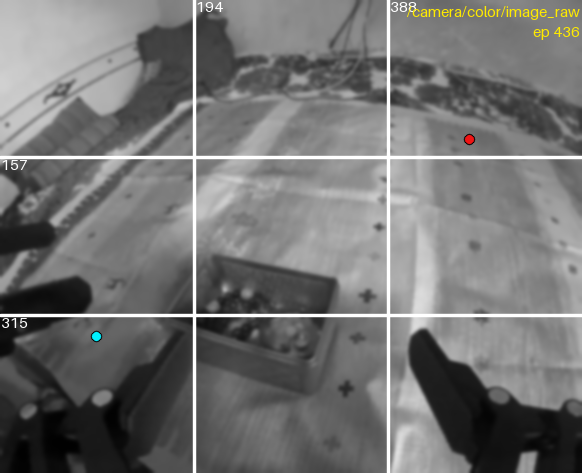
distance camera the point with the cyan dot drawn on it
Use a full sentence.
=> The point with the cyan dot drawn on it lies at roughly 0.296 meters from the camera.
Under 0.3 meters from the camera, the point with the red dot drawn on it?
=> No
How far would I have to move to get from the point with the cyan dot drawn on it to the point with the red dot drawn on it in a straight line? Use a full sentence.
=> Measured in 3D, the distance from the point with the cyan dot drawn on it to the point with the red dot drawn on it is 0.795 meters.
